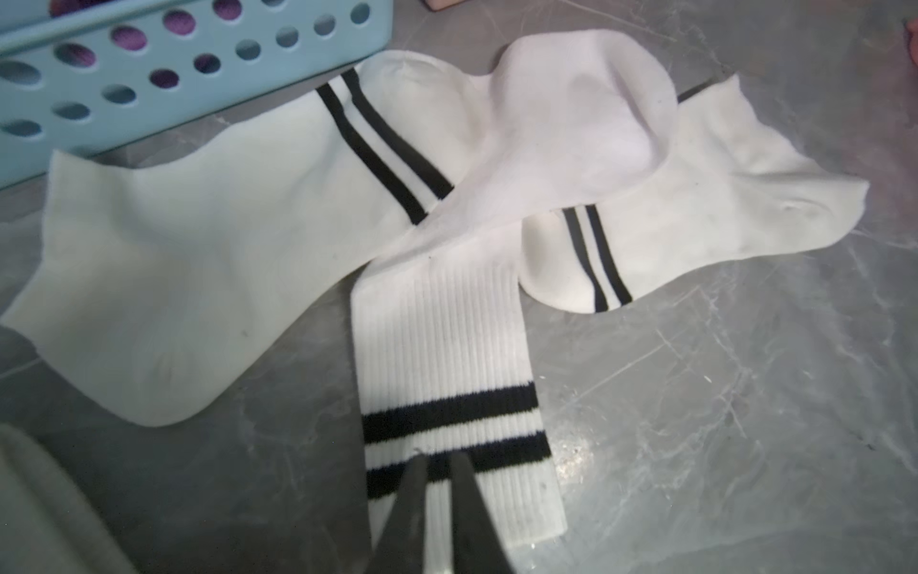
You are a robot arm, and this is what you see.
Which border of the image, right or left, is farther from the blue basket located at x=91, y=94? right
Splitting the photo down the middle, which half would be wrong to throw away if the white sock located at x=737, y=198 is needed, left or right? right
